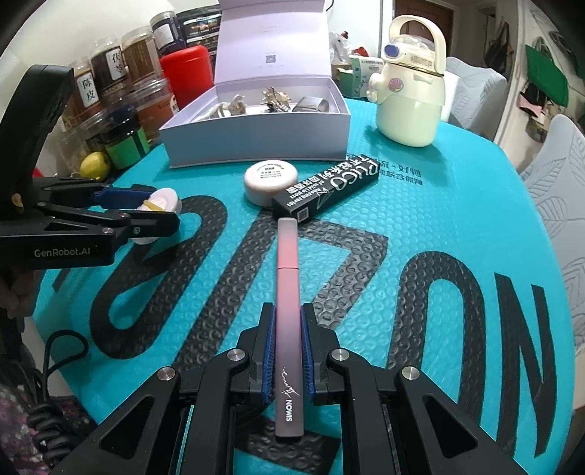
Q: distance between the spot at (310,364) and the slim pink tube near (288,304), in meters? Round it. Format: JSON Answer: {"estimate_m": 0.05}
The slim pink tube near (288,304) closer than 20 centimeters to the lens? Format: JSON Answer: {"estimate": true}
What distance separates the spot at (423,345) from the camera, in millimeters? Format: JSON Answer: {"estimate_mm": 117}
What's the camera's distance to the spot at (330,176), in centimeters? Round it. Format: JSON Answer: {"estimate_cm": 20}
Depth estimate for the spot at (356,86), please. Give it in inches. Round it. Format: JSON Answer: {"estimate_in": 16}
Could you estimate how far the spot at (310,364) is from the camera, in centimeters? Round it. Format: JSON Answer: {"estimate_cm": 7}
